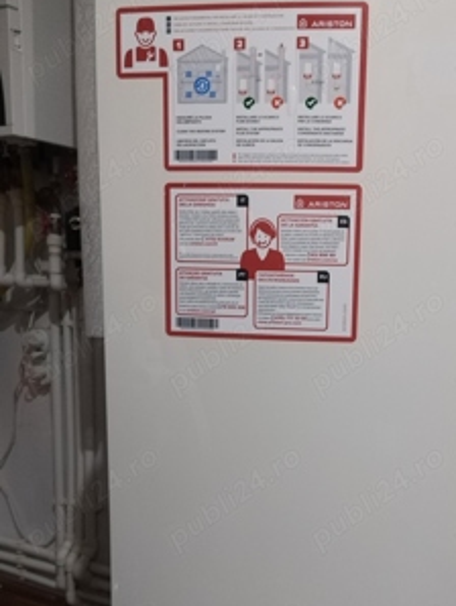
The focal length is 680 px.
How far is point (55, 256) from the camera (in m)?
1.81
